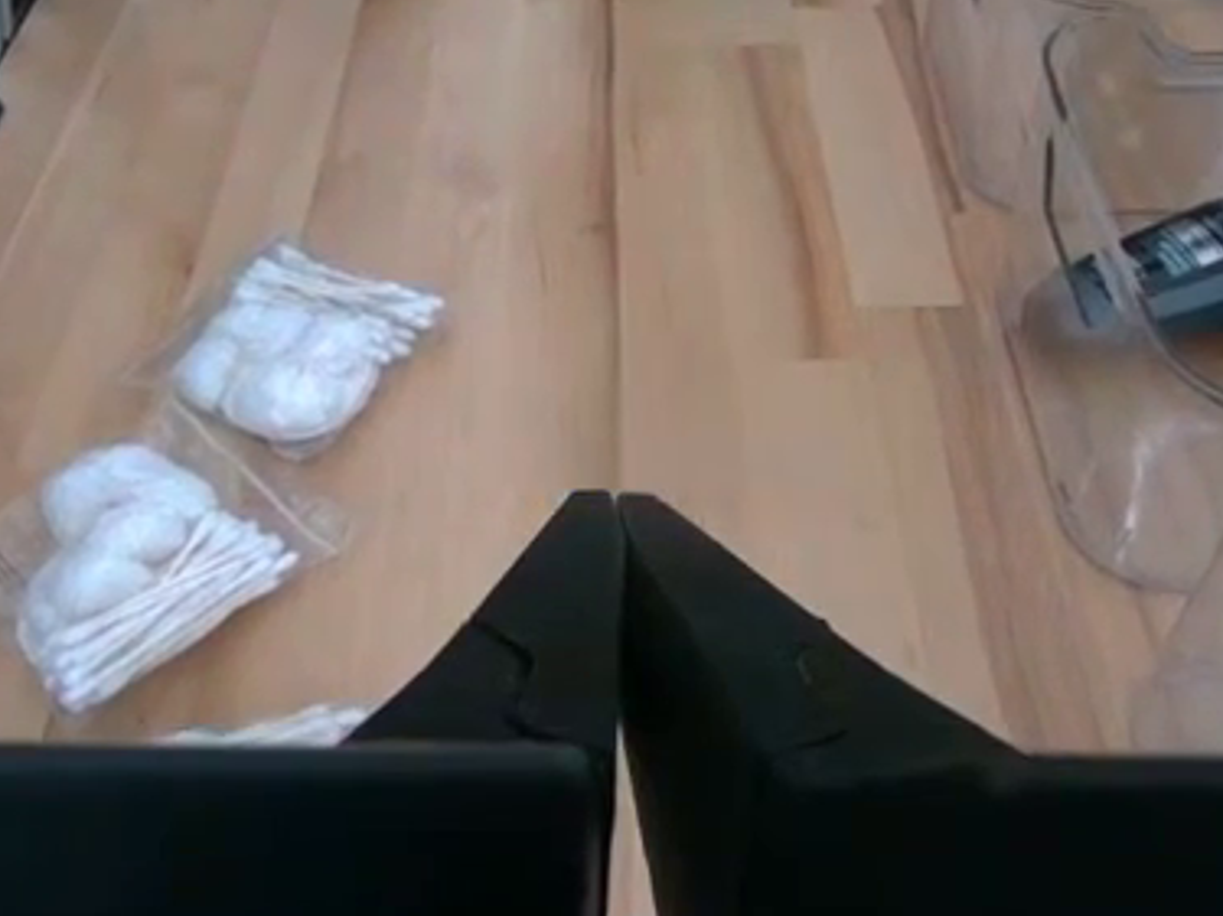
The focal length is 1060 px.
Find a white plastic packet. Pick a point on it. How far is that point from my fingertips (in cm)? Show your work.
Where the fingertips would meet: at (633, 532), depth ≈ 10.9 cm
White plastic packet: at (158, 536), depth ≈ 34.6 cm
Ahead = object depth - fingertip depth = 34.6 - 10.9 = 23.7 cm
Right of the fingertips ≈ -13.3 cm
Down from the fingertips ≈ 4.2 cm
Total distance = √(ahead² + right² + down²) = √(23.7² + (-13.3)² + 4.2²) = 27.5 cm
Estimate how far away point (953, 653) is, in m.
0.325
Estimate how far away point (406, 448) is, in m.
0.389
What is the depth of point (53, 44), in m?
0.579
